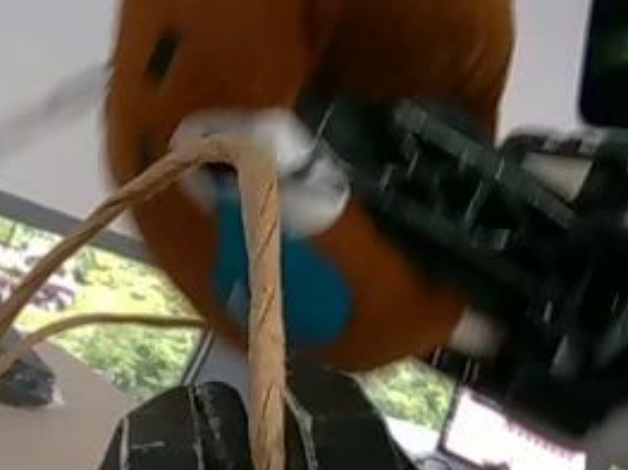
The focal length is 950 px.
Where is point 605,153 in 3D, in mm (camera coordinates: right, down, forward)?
(58, -16, 205)

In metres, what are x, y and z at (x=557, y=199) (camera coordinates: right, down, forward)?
(0.046, -0.006, 0.193)

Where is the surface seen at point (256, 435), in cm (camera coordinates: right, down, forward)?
(-0.4, 1.6, 7.4)

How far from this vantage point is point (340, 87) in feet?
0.572

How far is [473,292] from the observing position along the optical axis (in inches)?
7.39

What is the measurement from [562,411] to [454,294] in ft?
0.127

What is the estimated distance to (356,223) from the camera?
6.63 inches

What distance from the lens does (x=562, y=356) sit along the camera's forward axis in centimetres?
20.0

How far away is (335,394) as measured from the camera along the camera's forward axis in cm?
8.0

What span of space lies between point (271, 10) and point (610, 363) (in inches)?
4.02

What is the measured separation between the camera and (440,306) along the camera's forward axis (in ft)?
0.611

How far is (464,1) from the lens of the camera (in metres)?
0.175

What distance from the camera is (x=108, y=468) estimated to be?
0.069 meters

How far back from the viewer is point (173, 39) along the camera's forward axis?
0.161 metres
